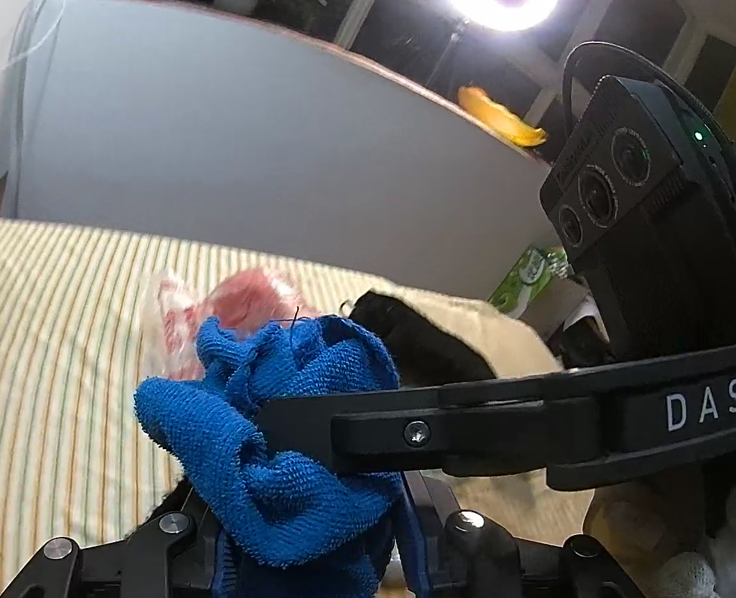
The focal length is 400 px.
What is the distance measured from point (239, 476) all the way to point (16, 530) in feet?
0.48

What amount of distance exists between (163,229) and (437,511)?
2.300ft

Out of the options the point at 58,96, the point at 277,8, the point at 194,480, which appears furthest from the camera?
the point at 277,8

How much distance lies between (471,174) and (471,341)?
0.46m

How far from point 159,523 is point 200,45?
617 mm

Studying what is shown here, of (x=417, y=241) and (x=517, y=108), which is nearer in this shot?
(x=417, y=241)

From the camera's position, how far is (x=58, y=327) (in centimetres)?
19.8

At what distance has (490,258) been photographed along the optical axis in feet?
3.07

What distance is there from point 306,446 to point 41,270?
26.9cm

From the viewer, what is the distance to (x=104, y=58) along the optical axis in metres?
0.42

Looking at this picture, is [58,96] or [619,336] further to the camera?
[58,96]

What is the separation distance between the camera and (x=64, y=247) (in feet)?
0.81

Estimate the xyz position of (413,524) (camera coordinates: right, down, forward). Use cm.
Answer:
(1.1, 5.0, 7.9)

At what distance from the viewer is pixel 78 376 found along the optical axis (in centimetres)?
18.3

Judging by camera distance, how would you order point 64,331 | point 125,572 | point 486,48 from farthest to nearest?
1. point 486,48
2. point 64,331
3. point 125,572

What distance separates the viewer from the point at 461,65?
4.285 ft

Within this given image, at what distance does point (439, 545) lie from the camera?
0.07 metres

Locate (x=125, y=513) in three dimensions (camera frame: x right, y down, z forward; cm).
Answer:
(-11.2, 9.9, 14.3)

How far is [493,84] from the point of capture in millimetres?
1385

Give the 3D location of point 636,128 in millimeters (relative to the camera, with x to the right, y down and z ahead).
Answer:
(71, -47, 82)

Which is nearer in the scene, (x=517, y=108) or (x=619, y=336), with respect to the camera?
(x=619, y=336)

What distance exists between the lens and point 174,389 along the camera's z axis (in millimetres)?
95

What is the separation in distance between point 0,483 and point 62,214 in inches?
24.06
